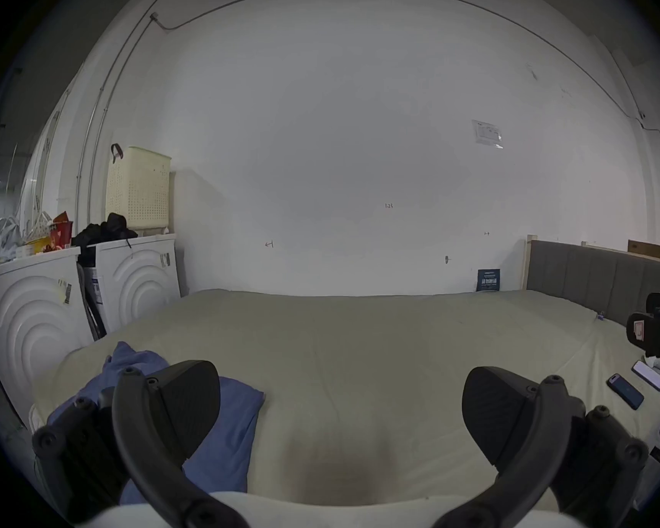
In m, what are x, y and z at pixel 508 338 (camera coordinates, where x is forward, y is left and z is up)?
(0.513, -0.570, -0.241)

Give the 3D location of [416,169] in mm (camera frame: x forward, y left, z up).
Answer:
(1035, -460, 514)

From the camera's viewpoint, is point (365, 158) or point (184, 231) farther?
point (184, 231)

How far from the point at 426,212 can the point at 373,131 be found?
0.530m

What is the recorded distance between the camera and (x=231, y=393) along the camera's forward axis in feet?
1.207

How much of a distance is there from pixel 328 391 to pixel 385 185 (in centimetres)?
99.3

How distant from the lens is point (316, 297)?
1.102 m

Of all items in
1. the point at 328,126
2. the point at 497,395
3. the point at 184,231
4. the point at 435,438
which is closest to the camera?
the point at 497,395

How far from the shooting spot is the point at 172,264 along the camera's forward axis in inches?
42.32

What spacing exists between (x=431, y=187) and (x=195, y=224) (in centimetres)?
142.1

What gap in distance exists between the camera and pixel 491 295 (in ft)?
3.027

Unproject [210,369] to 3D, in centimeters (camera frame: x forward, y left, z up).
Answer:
(7.8, 5.2, -4.5)

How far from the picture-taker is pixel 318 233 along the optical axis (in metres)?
1.138

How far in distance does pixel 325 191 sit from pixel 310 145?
275 mm

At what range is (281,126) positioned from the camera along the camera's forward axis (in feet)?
3.478

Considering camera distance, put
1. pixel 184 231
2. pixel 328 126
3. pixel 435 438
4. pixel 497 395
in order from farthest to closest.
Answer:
pixel 184 231, pixel 328 126, pixel 435 438, pixel 497 395

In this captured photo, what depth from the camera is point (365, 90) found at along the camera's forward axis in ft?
3.220

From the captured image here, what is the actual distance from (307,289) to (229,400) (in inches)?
33.50

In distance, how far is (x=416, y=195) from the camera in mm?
1059

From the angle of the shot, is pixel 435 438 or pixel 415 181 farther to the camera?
pixel 415 181

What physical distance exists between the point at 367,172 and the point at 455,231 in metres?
0.588

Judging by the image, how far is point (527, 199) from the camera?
3.200 ft
